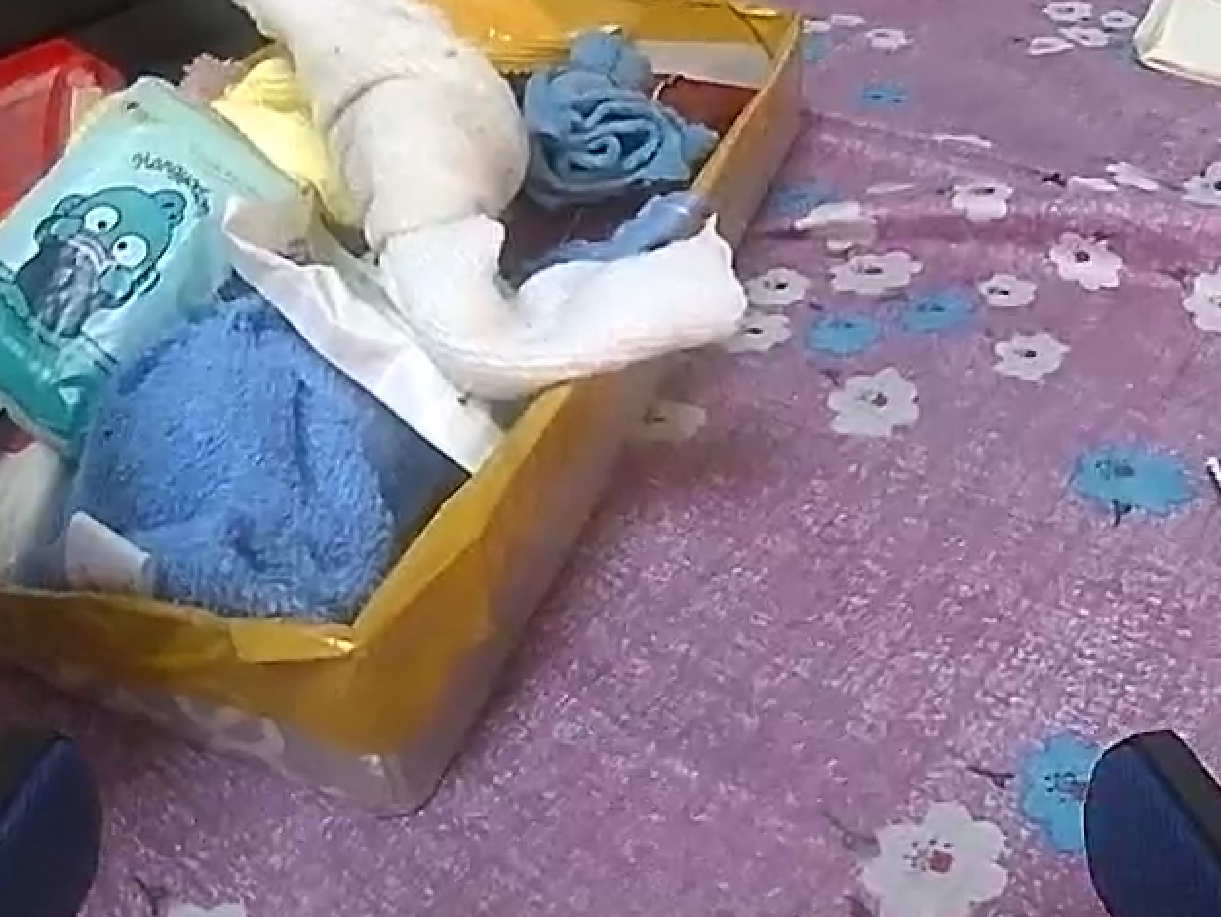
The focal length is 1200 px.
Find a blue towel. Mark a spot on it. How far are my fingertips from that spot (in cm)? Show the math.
Where the fingertips would meet: at (599, 716), depth ≈ 12.9 cm
Blue towel: at (593, 135), depth ≈ 29.7 cm
Forward = object depth − fingertip depth = 29.7 − 12.9 = 16.8 cm
Right of the fingertips ≈ 0.0 cm
Down from the fingertips ≈ -9.9 cm
Distance = √(forward² + right² + down²) = √(16.8² + 0.0² + (-9.9)²) = 19.5 cm
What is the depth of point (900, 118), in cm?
41.2
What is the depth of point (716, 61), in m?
0.40
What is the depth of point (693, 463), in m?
0.27
